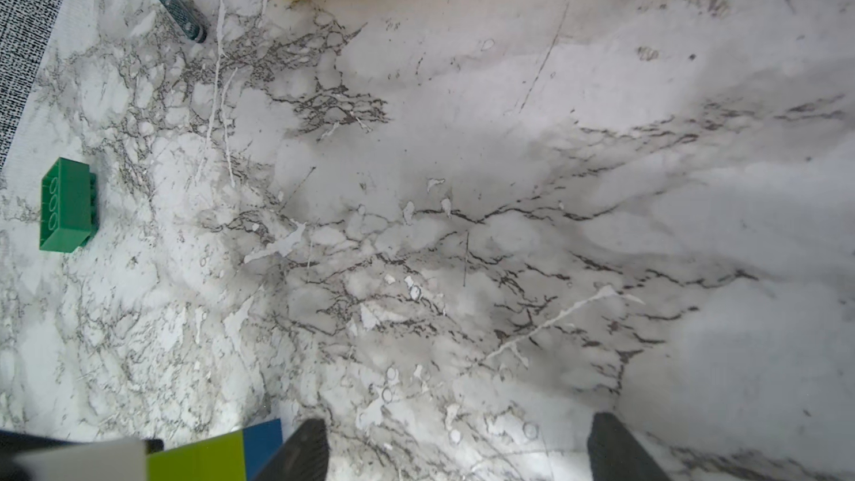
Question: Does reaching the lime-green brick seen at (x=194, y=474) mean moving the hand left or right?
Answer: Left, judging by the image.

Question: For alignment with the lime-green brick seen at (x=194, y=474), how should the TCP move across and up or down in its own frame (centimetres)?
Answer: Shift 9.8 centimetres left and 5.6 centimetres down.

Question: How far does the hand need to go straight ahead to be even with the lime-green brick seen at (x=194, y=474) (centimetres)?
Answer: Estimated 2.7 centimetres.

